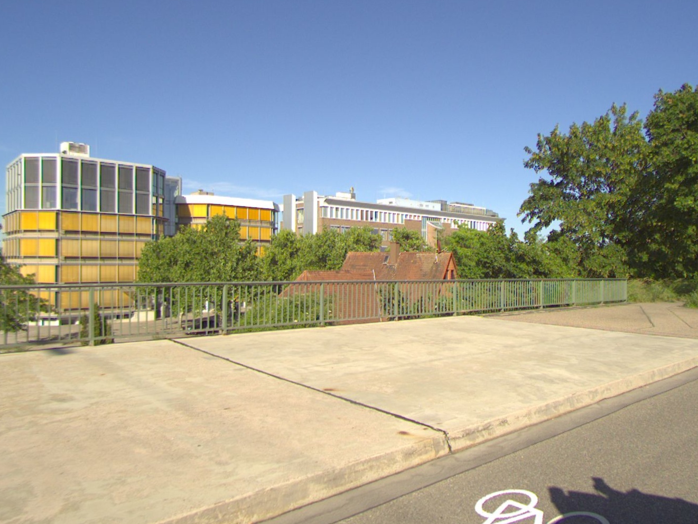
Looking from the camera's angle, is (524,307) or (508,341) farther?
(524,307)

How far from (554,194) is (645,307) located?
45.5 feet

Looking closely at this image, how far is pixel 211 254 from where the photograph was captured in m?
57.3

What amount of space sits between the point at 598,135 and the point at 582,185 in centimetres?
306

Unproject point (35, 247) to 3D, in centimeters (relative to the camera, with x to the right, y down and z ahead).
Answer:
(-4252, -185, 7065)

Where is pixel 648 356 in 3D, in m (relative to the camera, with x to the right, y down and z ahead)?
(4.67, 1.42, 8.24)

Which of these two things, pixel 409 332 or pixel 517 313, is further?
pixel 517 313

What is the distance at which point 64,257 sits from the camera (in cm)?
7151

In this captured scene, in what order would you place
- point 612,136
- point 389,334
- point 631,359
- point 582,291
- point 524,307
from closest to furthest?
1. point 631,359
2. point 389,334
3. point 524,307
4. point 582,291
5. point 612,136

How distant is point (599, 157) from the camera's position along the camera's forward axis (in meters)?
30.6

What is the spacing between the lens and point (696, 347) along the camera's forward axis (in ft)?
30.5

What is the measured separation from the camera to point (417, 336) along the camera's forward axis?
391 inches

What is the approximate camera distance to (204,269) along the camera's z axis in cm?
6030

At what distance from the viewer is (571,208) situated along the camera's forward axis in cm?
2885

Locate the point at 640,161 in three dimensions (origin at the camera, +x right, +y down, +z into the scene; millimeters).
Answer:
(15919, -5278, 28881)

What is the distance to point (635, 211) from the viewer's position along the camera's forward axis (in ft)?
94.9

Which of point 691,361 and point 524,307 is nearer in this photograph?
point 691,361

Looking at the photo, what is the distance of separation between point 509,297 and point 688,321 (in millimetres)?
4554

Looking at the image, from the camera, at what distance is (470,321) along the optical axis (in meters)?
12.5

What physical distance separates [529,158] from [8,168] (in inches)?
3078

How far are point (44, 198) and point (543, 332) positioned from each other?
2995 inches

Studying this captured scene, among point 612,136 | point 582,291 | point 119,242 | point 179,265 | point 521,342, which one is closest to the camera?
point 521,342

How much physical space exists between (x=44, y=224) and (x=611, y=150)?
6989 centimetres
